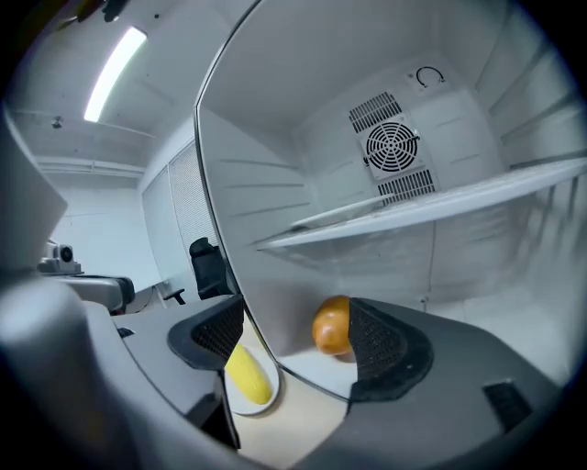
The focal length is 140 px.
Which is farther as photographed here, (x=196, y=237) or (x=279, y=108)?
(x=196, y=237)

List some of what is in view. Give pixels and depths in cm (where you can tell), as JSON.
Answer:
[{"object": "round fan", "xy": [392, 148], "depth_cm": 16.7}, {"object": "white plate", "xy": [272, 390]}, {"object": "corn", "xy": [247, 374]}, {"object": "shelf", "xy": [431, 207]}]

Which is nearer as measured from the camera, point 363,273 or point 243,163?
point 243,163

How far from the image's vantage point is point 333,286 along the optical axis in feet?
0.924

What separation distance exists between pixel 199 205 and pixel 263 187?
158.1cm

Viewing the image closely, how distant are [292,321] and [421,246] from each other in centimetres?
24.2

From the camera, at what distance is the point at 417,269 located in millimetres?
188

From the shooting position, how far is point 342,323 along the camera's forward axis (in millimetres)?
136

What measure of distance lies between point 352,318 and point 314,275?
17.1 cm

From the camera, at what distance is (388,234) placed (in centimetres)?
21.6

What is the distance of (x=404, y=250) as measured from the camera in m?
0.201

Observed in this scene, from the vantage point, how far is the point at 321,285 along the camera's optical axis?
25.7 cm

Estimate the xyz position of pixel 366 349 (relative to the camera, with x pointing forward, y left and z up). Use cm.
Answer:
(6.0, -4.1, -6.7)

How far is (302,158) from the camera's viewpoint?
27.1cm

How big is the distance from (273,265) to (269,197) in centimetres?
10.3

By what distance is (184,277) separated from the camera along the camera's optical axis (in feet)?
5.244

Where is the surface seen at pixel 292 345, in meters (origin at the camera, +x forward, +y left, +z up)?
(0.179, 0.003, -0.175)

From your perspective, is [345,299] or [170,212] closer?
[345,299]
